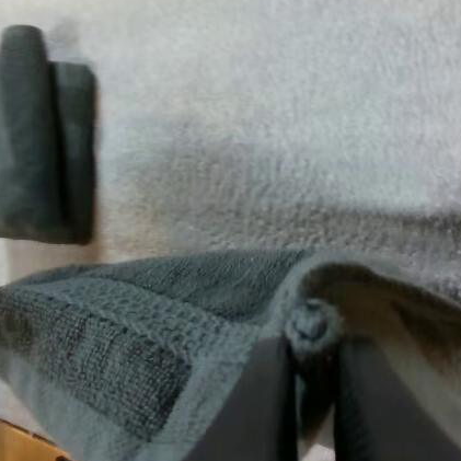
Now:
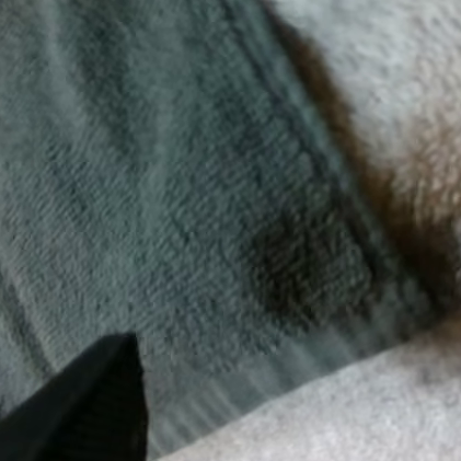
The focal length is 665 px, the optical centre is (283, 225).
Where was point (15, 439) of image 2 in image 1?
on the gripper
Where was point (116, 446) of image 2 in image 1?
on the gripper
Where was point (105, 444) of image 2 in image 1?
on the gripper
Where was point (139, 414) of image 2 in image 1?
on the gripper
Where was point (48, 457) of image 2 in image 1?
on the gripper
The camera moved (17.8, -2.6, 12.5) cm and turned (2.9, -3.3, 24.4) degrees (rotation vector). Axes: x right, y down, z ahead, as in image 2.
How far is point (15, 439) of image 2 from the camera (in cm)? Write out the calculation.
Match in image 1: it moves with the camera, so can't triangulate
Depth by eye: about 7.4 cm
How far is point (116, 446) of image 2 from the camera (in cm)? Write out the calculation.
Match in image 1: it moves with the camera, so can't triangulate
Depth by eye: about 9.7 cm
